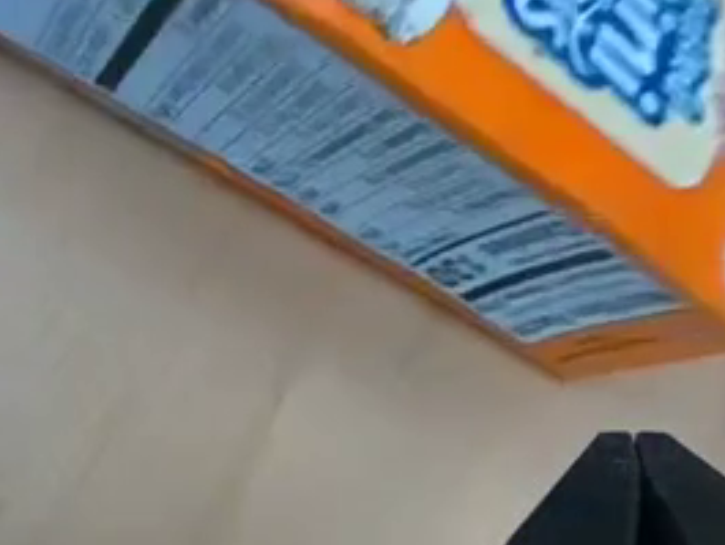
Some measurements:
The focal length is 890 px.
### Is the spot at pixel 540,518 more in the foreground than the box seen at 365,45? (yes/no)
Yes

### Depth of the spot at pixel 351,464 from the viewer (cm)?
13

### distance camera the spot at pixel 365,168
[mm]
115

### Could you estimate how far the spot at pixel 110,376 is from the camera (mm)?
119

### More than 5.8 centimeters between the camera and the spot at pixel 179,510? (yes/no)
Yes

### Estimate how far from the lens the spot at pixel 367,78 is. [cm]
10

